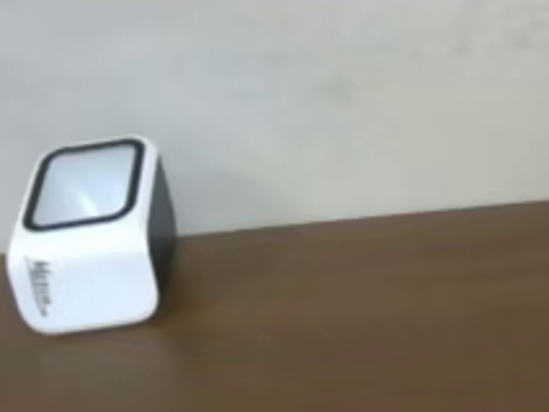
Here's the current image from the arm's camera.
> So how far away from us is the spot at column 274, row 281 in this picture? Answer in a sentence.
It's 57.1 cm away.
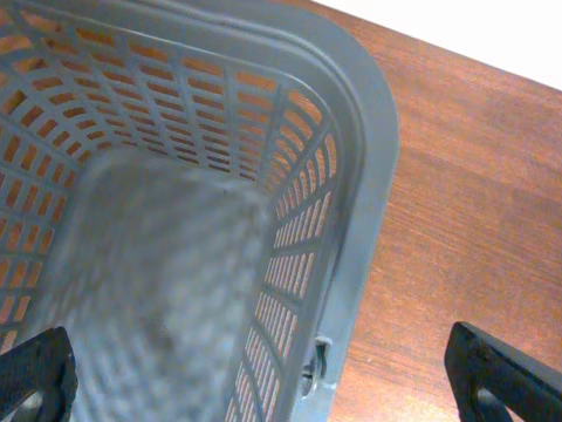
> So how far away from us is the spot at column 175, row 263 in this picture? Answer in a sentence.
It's 41.7 cm away.
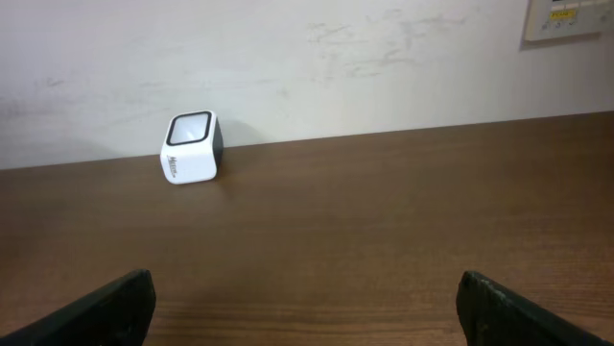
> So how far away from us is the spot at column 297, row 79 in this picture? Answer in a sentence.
It's 58.2 cm away.
